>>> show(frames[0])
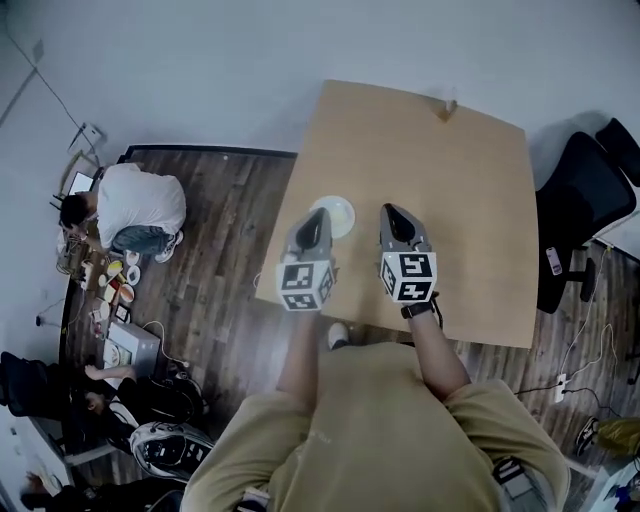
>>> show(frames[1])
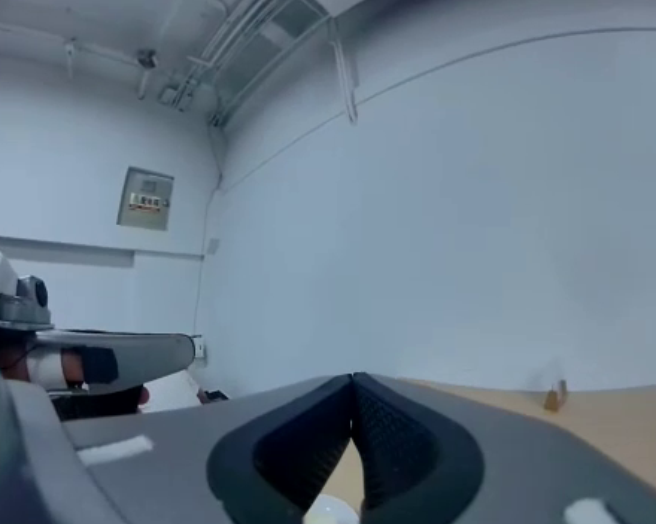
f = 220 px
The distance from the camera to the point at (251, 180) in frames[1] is 162.1 cm.
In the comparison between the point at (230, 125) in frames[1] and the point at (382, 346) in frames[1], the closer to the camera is the point at (382, 346) in frames[1].
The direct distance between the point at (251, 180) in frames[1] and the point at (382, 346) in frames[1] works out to 145.4 cm.
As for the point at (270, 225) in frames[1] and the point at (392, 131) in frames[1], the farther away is the point at (270, 225) in frames[1].
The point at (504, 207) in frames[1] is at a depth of 57.7 cm.
